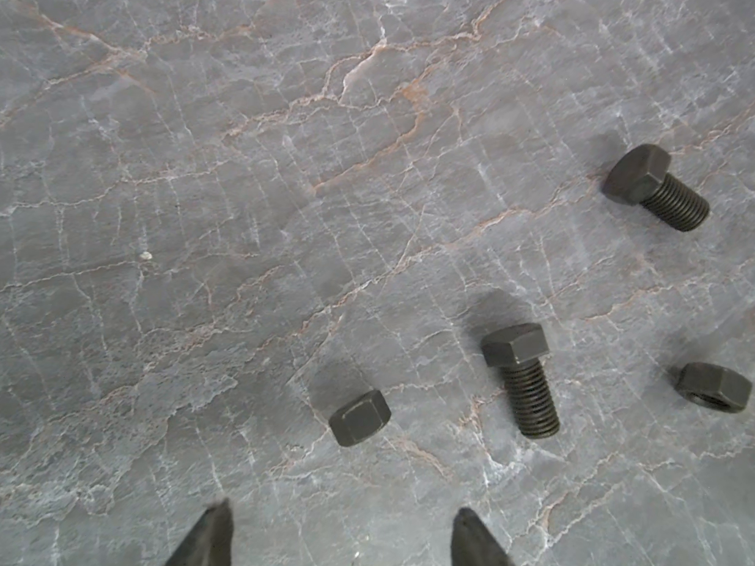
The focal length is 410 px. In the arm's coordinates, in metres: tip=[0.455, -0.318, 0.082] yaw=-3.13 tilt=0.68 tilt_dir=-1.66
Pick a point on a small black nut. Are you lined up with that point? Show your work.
Small black nut: at (360, 417)
Spot straight below the gripper: (322, 467)
Gap right in the image ≈ 0.015 m
Gap up in the image ≈ 0.018 m
Image right, in the arm's axes = (cos(yaw), sin(yaw)) = (cos(-3.13), sin(-3.13)) = (-1.000, -0.012)
Image up, in the arm's axes = (-sin(yaw), cos(yaw)) = (0.012, -1.000)
Move = gap right · image right + gap up · image up = 0.015 · (-1.000, -0.012) + 0.018 · (0.012, -1.000) = (-0.015, -0.018) m
New position = tip + move = (0.455, -0.318) + (-0.015, -0.018) = (0.440, -0.336) m
Length of the move = √((-0.015)² + (-0.018)²) = 0.023 m
Lined up (within 0.02 m)? 0.023 ≥ 0.02, so no
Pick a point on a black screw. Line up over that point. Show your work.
Black screw: at (521, 378)
Spot straight below the gripper: (322, 467)
Gap right in the image ≈ 0.077 m
Gap up in the image ≈ 0.032 m
Image right, in the arm's axes = (cos(yaw), sin(yaw)) = (cos(-3.13), sin(-3.13)) = (-1.000, -0.012)
Image up, in the arm's axes = (-sin(yaw), cos(yaw)) = (0.012, -1.000)
Move = gap right · image right + gap up · image up = 0.077 · (-1.000, -0.012) + 0.032 · (0.012, -1.000) = (-0.077, -0.033) m
New position = tip + move = (0.455, -0.318) + (-0.077, -0.033) = (0.378, -0.351) m
Length of the move = √((-0.077)² + (-0.033)²) = 0.084 m
Lined up to begin with (within 0.02 m)? 0.084 ≥ 0.02, so no
